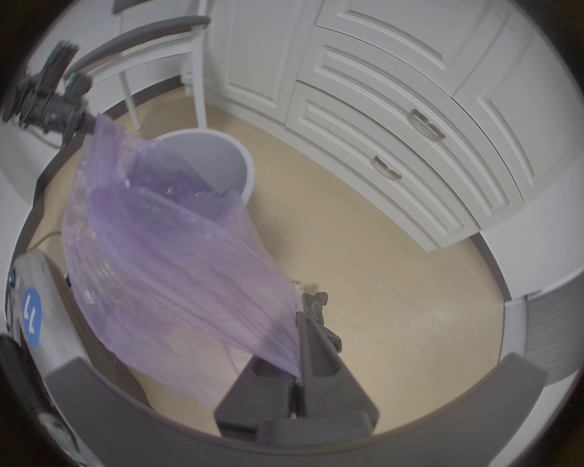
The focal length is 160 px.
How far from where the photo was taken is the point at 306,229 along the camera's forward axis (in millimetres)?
470

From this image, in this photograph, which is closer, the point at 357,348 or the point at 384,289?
the point at 357,348

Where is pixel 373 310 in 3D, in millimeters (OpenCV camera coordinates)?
(245, 229, 411)

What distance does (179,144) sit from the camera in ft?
0.706

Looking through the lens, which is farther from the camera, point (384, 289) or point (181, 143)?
point (384, 289)

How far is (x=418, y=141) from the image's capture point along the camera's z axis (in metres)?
0.316

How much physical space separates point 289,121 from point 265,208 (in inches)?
13.93

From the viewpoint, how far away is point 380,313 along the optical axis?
0.411 meters

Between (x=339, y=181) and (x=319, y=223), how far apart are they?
0.223m

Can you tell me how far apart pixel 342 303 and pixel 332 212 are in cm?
29.1

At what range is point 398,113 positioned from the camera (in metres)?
0.302

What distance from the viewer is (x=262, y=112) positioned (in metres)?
0.551

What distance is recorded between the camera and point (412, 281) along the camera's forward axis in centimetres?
48.5

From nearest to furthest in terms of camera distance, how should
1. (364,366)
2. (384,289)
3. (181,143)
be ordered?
(181,143)
(364,366)
(384,289)

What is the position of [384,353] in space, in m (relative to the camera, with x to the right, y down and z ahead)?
(0.277, 0.360, 0.360)

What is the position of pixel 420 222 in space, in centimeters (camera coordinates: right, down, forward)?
(47.7, -4.1, 48.3)

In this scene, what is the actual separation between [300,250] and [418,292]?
0.482 meters

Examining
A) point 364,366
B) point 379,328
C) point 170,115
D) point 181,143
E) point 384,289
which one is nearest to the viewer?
point 181,143

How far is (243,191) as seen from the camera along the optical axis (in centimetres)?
18.8

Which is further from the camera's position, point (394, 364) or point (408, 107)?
point (394, 364)

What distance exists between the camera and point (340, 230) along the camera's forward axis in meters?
0.499

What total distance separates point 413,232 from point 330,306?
0.459m

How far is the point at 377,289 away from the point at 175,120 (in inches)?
43.78
